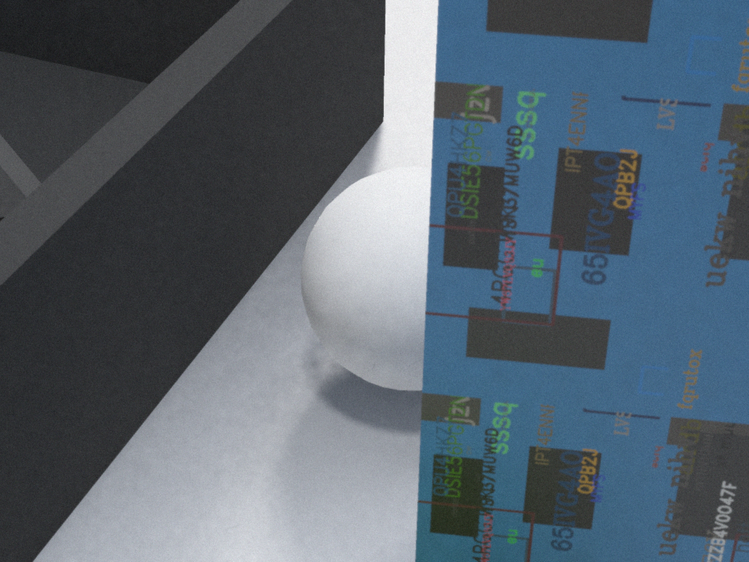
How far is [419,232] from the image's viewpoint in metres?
0.364

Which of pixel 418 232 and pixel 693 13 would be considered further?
pixel 418 232

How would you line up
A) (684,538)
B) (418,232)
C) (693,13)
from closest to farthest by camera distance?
(693,13) → (684,538) → (418,232)

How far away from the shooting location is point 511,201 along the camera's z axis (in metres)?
0.226

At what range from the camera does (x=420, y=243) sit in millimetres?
363

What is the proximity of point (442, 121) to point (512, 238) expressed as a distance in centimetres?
2.2

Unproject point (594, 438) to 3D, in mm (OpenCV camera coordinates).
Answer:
(36, 26, 250)

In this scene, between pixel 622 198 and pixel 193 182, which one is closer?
pixel 622 198

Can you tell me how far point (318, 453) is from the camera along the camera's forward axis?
37.9cm

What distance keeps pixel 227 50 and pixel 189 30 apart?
0.119 m

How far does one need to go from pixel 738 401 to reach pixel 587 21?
70 mm

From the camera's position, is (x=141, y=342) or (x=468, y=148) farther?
(x=141, y=342)

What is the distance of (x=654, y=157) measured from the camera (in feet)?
0.715

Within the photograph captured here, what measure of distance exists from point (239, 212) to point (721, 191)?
0.212 m

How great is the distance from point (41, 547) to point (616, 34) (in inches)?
8.00

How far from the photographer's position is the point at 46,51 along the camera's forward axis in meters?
0.532

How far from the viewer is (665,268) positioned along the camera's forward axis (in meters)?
0.229

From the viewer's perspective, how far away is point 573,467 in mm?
255

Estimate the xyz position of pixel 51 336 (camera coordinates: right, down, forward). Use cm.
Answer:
(-7.0, 1.2, 33.2)

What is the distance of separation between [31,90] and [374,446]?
0.683ft

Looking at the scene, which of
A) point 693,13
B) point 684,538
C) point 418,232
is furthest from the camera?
point 418,232

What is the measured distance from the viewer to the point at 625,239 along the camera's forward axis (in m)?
0.227

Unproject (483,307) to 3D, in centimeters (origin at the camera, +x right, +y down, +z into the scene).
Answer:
(1.7, 0.4, 23.8)
